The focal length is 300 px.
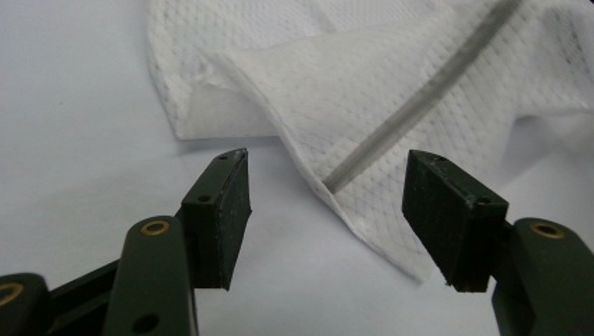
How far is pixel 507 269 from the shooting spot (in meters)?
0.068

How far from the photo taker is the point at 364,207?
6.84 inches

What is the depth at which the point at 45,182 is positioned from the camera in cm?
13.5

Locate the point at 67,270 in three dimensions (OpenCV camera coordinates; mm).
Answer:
(-93, 42, 123)

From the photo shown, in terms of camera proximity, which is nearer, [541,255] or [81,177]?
[541,255]

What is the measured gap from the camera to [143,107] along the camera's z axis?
165 mm

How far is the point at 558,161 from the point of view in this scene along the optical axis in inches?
9.82

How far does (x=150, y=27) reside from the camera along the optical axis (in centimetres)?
18.5

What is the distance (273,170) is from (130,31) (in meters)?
0.125

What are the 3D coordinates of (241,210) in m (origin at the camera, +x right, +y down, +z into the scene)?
(-0.017, 0.014, 0.095)

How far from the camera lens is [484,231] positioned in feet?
0.238

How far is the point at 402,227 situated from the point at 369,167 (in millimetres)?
40

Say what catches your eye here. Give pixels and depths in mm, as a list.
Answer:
- grey zipper (418,107): 218 mm

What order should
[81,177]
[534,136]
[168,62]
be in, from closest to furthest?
[81,177]
[168,62]
[534,136]

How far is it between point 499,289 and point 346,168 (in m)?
0.117

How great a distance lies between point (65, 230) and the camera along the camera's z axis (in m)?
0.129

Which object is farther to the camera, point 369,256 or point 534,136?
point 534,136

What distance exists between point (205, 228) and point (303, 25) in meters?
0.197
